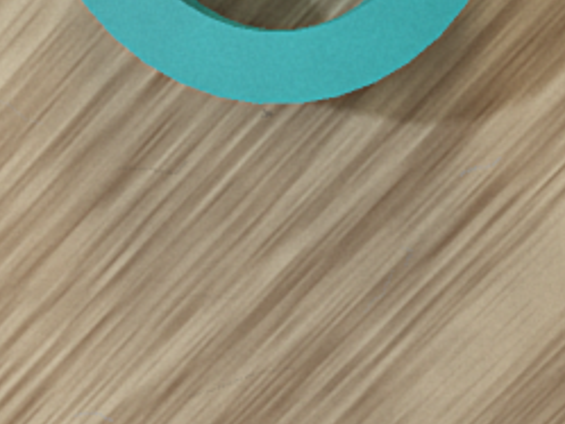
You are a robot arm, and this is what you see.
Depth to the point at (284, 375), please.
Answer:
32.2 centimetres
From this vantage point, how far off is the point at (348, 382)?
Answer:
32.2 centimetres
What's the depth of the point at (243, 348) in this frame?
Answer:
32.1 centimetres
is the camera less than 10 centimetres away from the point at (321, 209)
(Y/N)
Answer:
N
Work out how far the point at (516, 359) is from the camera's viewpoint.
Answer:
32.0 centimetres
Can you tell how far the point at (484, 189) is from the camera?
Answer:
31.1 centimetres
What's the camera depth reading for the point at (321, 372)?
Answer:
32.2 centimetres
